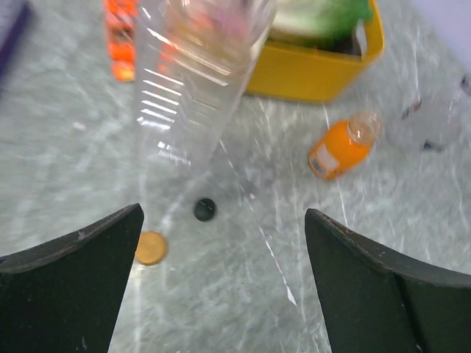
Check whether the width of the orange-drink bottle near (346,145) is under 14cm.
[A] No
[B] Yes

B

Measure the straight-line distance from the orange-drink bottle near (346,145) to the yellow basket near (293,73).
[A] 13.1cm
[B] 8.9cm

A

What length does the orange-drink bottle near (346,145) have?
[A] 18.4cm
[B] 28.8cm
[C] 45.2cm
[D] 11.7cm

D

